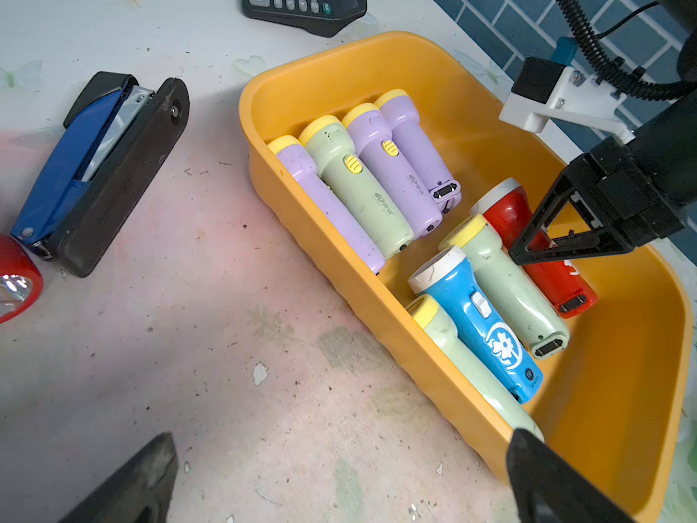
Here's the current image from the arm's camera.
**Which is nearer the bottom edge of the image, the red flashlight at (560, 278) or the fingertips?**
The fingertips.

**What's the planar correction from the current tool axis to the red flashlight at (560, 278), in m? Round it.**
Right 0.19 m; down 0.07 m.

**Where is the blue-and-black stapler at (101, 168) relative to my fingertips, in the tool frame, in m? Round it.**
Left 0.15 m; up 0.03 m; forward 0.15 m.

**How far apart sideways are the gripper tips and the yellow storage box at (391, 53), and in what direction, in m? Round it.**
Right 0.05 m.

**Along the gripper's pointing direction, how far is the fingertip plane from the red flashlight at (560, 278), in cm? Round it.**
About 18 cm.

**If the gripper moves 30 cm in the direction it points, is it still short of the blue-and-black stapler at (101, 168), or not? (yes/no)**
No.

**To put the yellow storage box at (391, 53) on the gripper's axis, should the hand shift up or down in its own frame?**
Up.

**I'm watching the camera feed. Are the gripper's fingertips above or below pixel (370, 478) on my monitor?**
Above.

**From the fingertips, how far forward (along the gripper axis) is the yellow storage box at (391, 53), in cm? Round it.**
About 31 cm.

